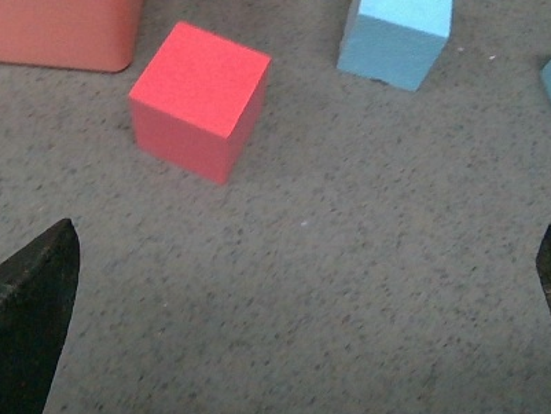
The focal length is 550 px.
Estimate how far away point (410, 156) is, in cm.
35.8
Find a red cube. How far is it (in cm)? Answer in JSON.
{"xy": [197, 94], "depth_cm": 29.2}
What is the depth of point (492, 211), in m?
0.345
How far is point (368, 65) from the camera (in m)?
0.375
